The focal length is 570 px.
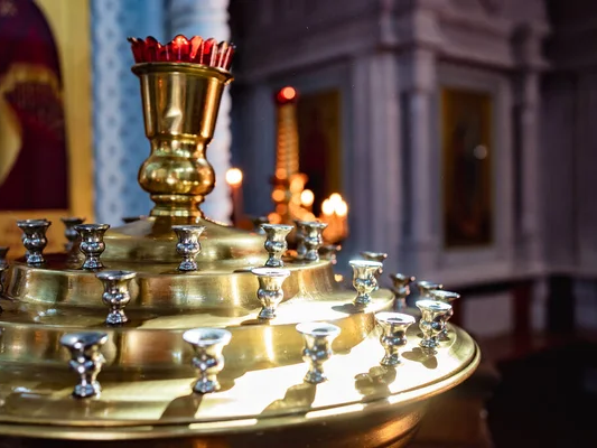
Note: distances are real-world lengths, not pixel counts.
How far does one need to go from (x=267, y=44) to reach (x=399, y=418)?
7.33 metres

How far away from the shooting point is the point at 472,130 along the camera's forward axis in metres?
7.42

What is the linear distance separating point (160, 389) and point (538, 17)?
27.8 feet

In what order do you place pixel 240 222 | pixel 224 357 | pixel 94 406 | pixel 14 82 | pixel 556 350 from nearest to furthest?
1. pixel 94 406
2. pixel 224 357
3. pixel 14 82
4. pixel 240 222
5. pixel 556 350

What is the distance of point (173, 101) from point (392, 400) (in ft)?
2.58

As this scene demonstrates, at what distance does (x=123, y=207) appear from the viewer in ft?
10.6

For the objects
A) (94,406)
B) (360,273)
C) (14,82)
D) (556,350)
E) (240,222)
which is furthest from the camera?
(556,350)

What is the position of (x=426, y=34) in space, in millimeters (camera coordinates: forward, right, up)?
(6238, 1384, 2059)

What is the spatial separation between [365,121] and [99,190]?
3.93m

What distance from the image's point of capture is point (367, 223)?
6.50 m

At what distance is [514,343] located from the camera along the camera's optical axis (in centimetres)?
703

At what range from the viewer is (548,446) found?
4344mm

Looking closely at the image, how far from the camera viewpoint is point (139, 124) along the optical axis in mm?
3190

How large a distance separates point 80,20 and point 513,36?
20.5ft

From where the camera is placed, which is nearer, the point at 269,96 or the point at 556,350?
the point at 556,350

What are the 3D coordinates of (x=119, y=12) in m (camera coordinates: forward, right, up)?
(3.19, -1.01, 1.19)

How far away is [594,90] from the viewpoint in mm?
7653

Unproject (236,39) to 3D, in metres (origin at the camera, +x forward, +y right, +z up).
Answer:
(8.10, -0.88, 2.62)

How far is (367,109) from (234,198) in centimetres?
319

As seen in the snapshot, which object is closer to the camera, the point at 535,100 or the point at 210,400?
the point at 210,400

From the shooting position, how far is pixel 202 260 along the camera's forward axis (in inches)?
46.7

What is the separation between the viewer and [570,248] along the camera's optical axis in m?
8.06

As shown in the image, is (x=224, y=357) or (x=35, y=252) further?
(x=35, y=252)
